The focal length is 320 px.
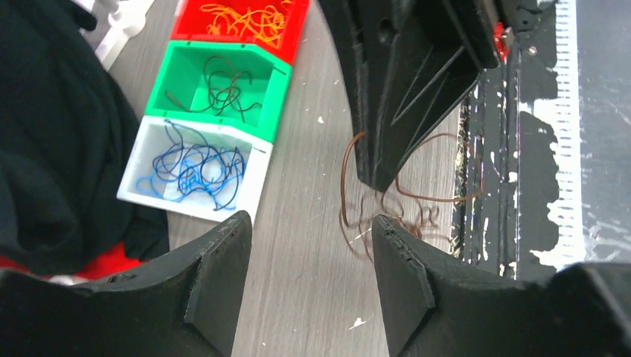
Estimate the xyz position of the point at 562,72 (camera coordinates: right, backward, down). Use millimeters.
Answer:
(321, -413, -140)

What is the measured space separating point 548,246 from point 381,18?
374 millimetres

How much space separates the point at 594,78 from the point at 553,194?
16.3 cm

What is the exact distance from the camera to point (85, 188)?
0.471 m

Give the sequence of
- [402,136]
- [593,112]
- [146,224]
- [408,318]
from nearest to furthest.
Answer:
1. [408,318]
2. [402,136]
3. [593,112]
4. [146,224]

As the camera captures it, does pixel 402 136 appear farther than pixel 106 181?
No

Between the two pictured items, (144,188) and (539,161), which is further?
(144,188)

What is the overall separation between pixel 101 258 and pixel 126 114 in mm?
224

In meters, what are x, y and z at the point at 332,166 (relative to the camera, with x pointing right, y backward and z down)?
(0.024, -0.454, -0.020)

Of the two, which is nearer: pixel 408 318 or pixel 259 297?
pixel 408 318

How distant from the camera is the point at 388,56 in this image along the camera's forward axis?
0.435 ft

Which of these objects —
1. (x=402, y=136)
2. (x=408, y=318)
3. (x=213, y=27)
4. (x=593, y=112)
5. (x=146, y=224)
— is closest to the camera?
(x=408, y=318)

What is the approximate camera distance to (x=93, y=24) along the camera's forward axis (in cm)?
52.2

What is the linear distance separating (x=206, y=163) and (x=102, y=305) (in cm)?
46.5

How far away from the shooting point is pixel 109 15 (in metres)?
0.575

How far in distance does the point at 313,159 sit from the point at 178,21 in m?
0.290

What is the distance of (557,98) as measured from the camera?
1.333 feet

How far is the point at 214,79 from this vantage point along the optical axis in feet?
1.736

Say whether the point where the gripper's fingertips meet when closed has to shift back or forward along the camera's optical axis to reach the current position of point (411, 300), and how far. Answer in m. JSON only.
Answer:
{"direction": "back", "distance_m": 0.064}

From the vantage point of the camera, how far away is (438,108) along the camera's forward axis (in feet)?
0.546

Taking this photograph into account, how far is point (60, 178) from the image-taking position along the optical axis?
424mm

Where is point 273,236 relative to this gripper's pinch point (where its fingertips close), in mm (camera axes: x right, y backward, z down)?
(-56, -299, 61)

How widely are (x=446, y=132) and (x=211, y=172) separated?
342 millimetres

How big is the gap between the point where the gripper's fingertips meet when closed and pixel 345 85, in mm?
67

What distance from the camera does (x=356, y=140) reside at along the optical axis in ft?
0.534

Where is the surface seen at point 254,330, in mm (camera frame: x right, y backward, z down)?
(-81, -424, 199)

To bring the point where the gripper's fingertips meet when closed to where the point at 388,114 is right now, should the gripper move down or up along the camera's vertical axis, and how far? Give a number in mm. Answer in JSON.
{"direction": "up", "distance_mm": 49}
